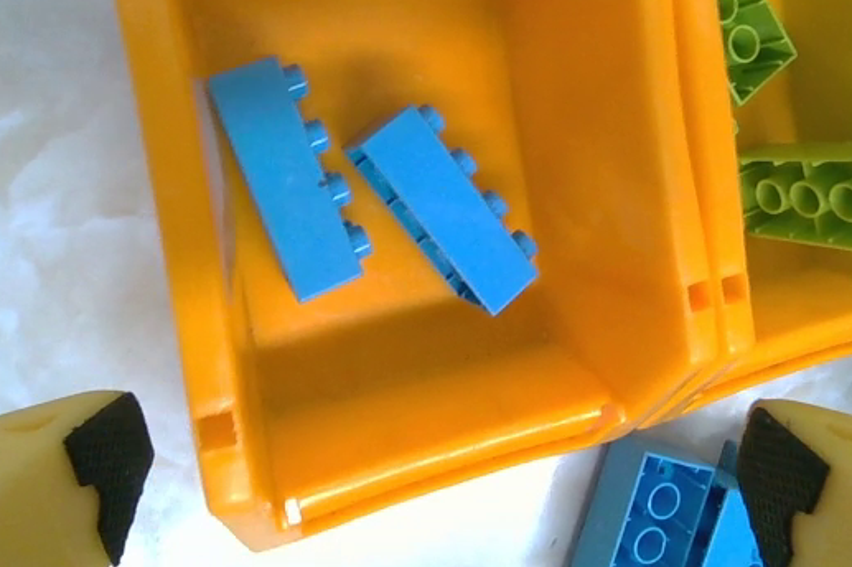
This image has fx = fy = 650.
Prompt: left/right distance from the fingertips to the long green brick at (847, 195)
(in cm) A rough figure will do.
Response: Right: 13 cm

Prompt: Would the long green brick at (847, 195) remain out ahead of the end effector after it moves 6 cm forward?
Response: Yes

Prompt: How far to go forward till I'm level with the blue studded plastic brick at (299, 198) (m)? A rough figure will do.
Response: 0.08 m

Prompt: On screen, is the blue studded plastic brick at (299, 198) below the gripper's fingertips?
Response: No

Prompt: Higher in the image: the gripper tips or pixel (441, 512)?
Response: The gripper tips

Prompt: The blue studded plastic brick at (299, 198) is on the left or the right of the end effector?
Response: Left

